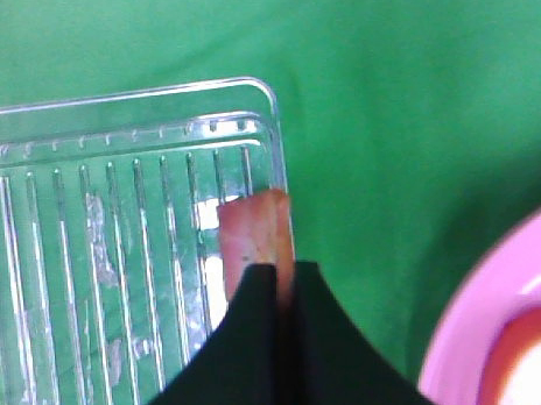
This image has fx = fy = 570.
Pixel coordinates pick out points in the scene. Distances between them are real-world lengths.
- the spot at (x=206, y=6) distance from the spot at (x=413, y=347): 159 mm
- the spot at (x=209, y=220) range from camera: 235 mm
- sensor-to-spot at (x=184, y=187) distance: 234 mm
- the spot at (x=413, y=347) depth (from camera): 235 mm
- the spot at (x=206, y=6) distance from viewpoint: 226 mm
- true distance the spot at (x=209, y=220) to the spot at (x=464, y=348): 109 mm
